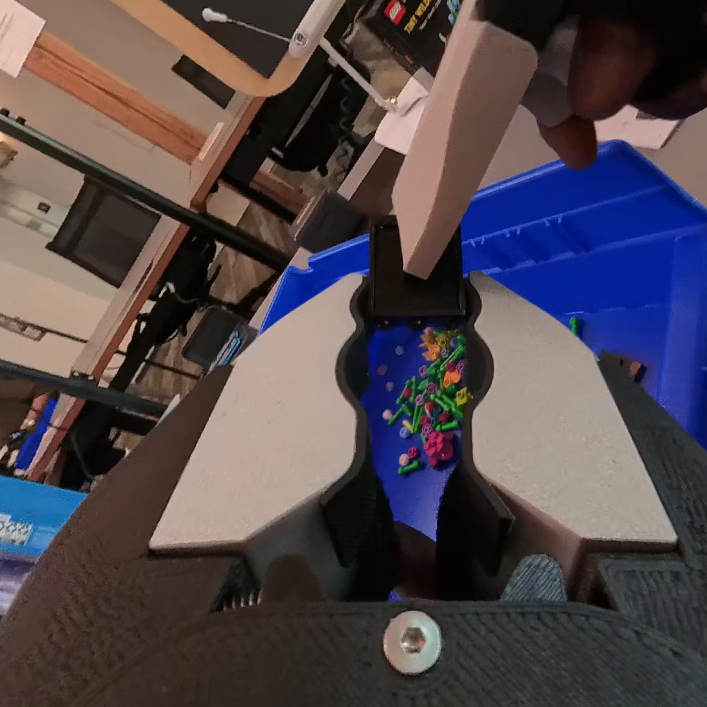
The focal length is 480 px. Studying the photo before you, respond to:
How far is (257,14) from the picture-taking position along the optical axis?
462mm

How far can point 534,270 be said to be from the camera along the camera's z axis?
0.242 metres

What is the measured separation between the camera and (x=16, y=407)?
2767 mm

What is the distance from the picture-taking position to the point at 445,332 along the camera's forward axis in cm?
34.1

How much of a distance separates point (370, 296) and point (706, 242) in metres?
0.145

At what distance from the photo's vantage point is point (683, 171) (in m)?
0.239

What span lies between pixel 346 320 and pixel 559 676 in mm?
74

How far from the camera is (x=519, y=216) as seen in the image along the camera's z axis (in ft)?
0.693

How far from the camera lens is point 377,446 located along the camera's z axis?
37.0 centimetres

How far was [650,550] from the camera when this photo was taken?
0.059 m

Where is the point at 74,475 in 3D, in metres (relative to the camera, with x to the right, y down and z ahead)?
(-1.161, 0.499, 2.293)

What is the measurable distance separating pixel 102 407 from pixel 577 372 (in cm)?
223.3

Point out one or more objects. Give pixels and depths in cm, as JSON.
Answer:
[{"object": "blue bin", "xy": [619, 236], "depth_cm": 19.5}]

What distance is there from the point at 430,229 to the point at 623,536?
72 mm

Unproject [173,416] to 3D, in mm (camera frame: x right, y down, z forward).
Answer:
(-30, 10, 88)
